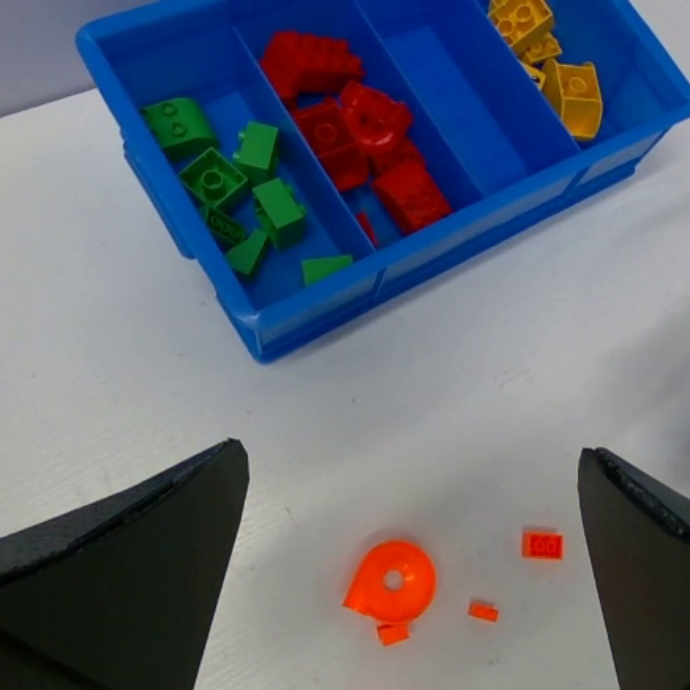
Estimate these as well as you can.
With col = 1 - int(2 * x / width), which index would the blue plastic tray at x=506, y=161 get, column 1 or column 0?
Column 0.
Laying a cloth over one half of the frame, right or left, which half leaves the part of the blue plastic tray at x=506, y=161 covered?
Right.
